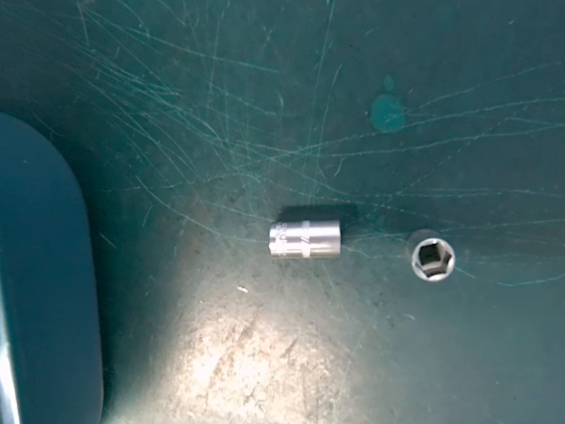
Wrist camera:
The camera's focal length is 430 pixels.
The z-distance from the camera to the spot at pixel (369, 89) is 15.8 centimetres.
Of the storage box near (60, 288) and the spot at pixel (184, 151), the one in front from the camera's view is the storage box near (60, 288).
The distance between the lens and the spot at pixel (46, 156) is 15.0 centimetres.
